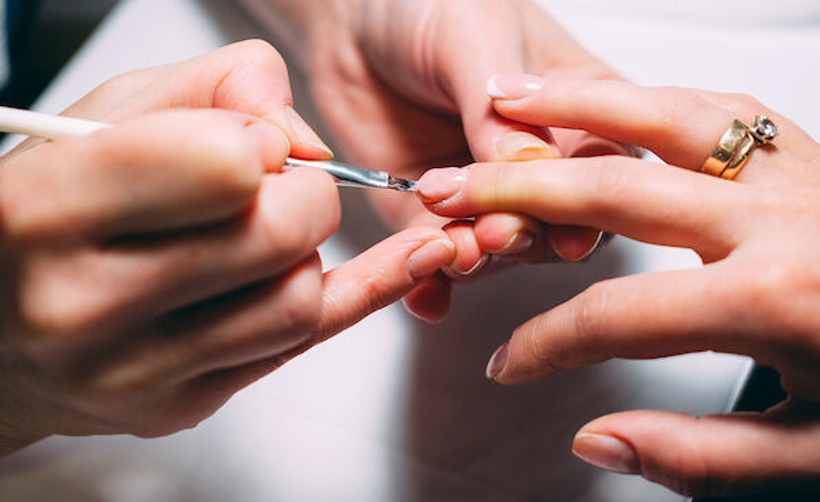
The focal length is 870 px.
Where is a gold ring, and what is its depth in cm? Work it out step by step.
Pixel: (739, 146)
Opposite edges: (706, 173), (771, 120)
Size in the image = √((771 − 706)² + (173 − 120)²) = 84 px
Actual size ≈ 2.0 cm
Distance from the camera = focal length × actual size / size in the image = 870 × 2.0 / 84 = 20.7 cm
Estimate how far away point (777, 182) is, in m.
0.205
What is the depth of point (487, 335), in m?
0.261
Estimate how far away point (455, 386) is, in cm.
25.6
